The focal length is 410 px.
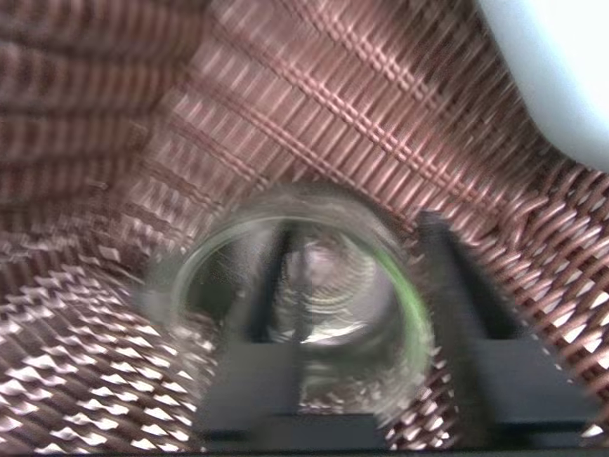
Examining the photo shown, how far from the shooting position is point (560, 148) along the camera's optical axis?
0.327 feet

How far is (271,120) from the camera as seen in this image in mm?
178

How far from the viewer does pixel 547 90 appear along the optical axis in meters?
0.092

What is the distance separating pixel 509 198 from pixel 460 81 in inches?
2.01

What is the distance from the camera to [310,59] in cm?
16.9

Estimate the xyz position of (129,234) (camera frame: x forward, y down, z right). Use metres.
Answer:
(0.198, 0.003, -0.082)

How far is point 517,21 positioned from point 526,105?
0.069 ft

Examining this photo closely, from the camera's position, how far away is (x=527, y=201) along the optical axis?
157 millimetres

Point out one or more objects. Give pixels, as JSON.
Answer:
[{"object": "glass cup", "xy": [301, 298]}]

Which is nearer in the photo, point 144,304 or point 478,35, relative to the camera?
point 478,35

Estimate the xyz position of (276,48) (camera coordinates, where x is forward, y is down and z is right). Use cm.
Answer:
(17.0, -7.4, -1.1)

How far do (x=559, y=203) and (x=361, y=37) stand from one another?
10.1 centimetres

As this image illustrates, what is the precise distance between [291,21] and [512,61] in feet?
0.322

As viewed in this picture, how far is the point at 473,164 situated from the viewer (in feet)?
0.537

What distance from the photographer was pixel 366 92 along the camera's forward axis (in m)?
0.168

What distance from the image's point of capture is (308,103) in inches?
6.82

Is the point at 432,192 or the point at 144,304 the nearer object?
the point at 432,192

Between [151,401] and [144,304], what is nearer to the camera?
[151,401]
